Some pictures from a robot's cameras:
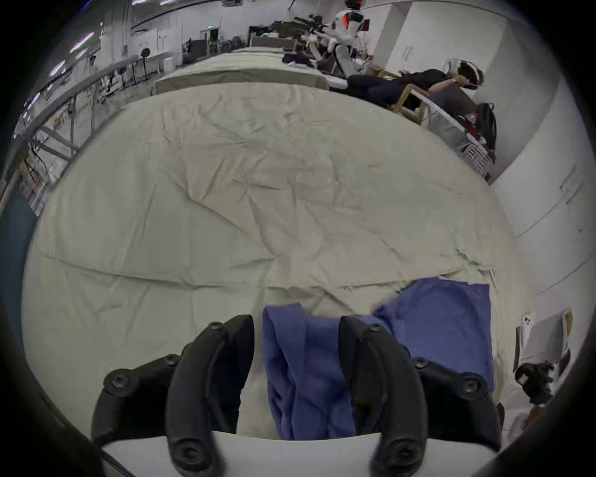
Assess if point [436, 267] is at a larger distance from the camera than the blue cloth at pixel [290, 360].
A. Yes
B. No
A
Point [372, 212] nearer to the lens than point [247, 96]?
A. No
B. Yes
B
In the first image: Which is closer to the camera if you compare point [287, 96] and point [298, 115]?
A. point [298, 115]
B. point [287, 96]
A
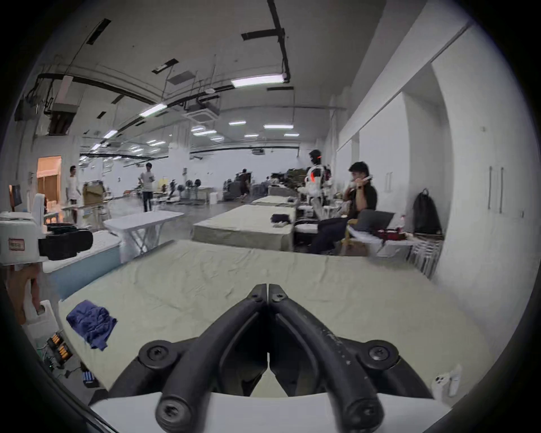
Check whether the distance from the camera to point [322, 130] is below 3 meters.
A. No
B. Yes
A
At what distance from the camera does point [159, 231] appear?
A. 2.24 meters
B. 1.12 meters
B
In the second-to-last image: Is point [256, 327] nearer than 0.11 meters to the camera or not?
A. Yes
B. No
B
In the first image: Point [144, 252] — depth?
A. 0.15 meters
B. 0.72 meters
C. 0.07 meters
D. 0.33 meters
A
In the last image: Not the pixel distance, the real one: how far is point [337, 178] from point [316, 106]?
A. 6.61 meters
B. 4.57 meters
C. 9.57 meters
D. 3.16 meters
D
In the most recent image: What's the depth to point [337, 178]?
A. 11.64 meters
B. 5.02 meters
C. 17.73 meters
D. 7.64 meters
B
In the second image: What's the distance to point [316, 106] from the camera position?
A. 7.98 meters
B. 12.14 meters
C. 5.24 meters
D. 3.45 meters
C
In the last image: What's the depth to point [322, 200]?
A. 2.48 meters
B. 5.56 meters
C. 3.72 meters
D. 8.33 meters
A
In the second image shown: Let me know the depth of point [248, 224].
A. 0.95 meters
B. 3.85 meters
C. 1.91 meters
C
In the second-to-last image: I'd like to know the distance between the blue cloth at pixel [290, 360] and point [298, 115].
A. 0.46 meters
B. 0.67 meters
A
